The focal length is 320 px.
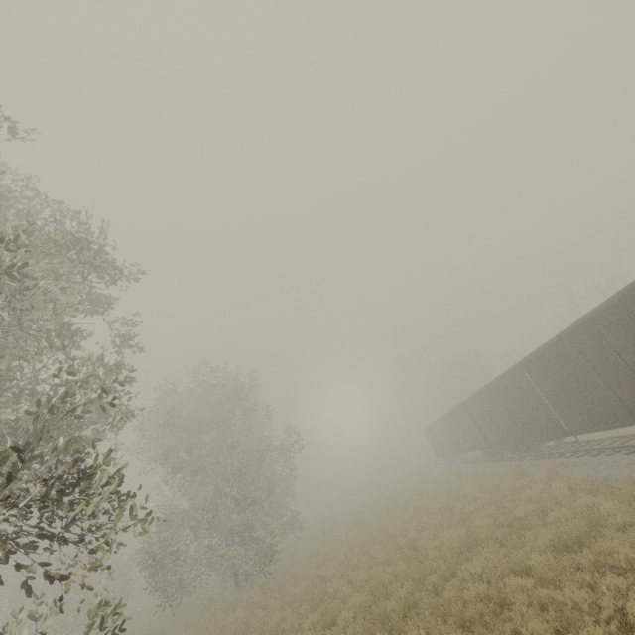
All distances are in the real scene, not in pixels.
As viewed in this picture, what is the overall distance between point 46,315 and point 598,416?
1803 cm

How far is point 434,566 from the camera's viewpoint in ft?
34.5

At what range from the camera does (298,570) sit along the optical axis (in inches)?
757

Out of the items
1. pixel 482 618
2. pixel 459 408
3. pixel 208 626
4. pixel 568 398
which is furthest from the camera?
pixel 459 408

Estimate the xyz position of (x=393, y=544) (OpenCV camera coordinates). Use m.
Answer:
(3.64, 10.88, 15.24)

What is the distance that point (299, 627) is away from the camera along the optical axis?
11039 millimetres

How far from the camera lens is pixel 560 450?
18469 mm

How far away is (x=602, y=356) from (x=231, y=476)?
20251 millimetres

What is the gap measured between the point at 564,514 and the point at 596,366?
521 centimetres

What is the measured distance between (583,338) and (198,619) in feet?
79.8

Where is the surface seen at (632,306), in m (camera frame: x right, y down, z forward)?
(9.28, -0.34, 9.35)

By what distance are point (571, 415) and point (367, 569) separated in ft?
36.4

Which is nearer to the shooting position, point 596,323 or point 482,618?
point 482,618

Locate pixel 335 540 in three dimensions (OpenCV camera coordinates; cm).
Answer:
(131, 1585, 2259)

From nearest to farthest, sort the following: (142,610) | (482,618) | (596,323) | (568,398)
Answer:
(482,618), (596,323), (568,398), (142,610)

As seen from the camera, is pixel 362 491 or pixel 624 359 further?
pixel 362 491

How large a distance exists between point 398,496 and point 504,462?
12.4 m

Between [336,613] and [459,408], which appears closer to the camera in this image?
[336,613]

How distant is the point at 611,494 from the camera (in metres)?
10.3

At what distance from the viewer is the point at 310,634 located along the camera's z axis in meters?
9.27

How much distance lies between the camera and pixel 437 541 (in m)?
12.6

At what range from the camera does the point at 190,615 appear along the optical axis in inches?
795

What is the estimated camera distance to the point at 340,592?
38.2 ft
